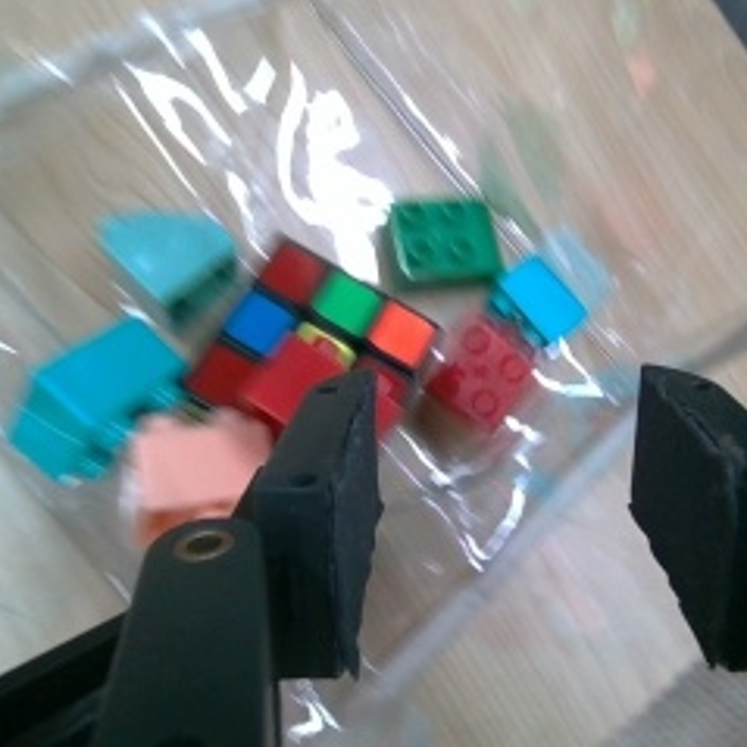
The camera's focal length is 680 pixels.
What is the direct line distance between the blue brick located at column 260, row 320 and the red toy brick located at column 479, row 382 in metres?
0.071
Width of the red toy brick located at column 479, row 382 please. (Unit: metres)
0.027
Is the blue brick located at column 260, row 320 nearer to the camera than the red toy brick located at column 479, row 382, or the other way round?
blue brick
